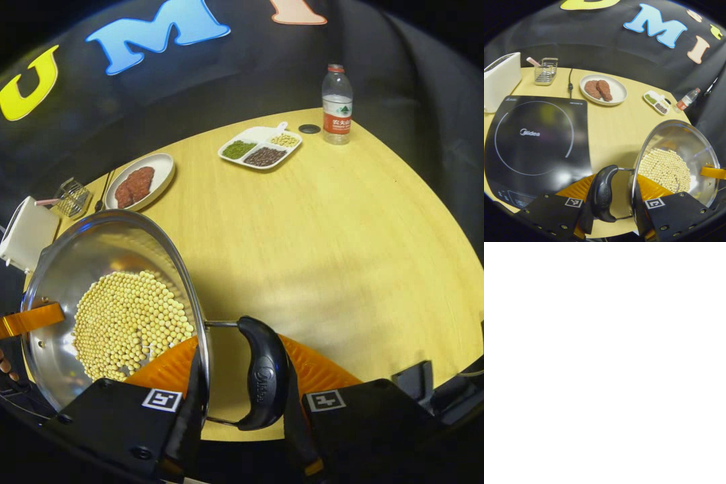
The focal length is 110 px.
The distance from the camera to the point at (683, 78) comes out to 44.4 cm.
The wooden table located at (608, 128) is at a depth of 31.1 cm.
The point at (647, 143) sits 14.0 cm from the camera.
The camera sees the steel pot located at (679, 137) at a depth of 20.8 cm.
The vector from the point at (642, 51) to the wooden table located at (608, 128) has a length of 36.4 cm.
